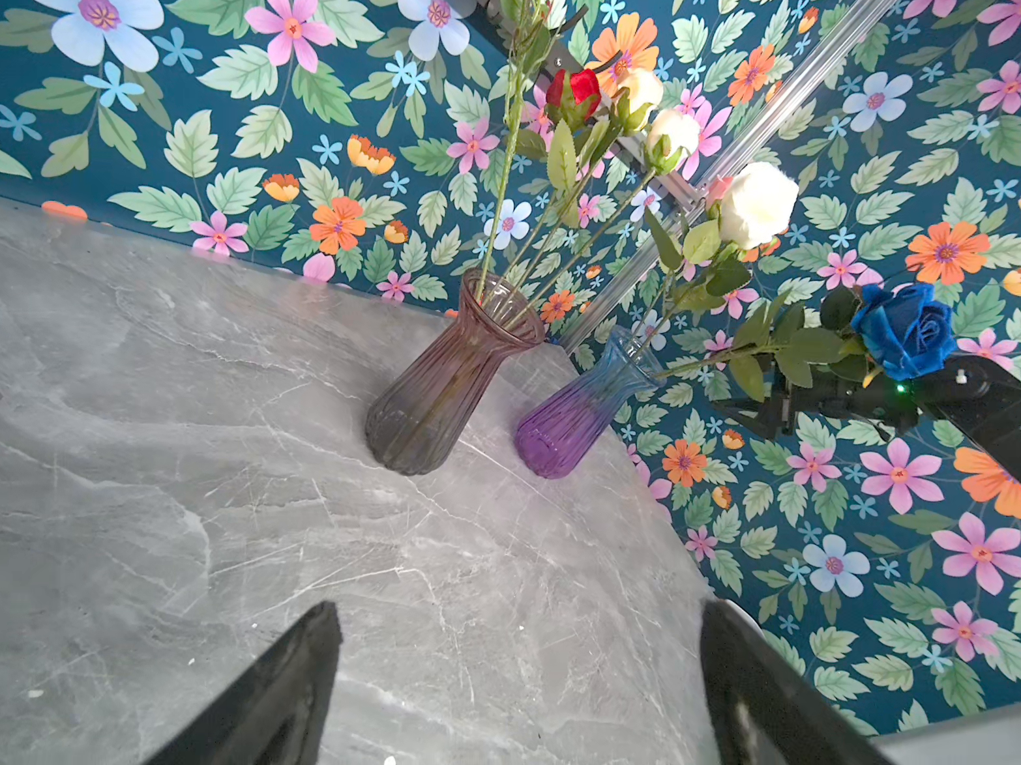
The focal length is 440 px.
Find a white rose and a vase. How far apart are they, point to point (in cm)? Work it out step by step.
White rose: pixel (677, 126), depth ≈ 45.1 cm
Vase: pixel (416, 416), depth ≈ 45.6 cm
Difference across the image ≈ 39.2 cm
Depth difference = 45.6 - 45.1 = 0.5 cm
Distance = √(difference across the image² + depth difference²) = √(39.2² + 0.5²) = 39.2 cm
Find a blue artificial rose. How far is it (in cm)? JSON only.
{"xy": [899, 321], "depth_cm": 43.5}
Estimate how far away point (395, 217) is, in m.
0.626
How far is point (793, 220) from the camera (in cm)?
81.4
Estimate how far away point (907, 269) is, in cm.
68.5
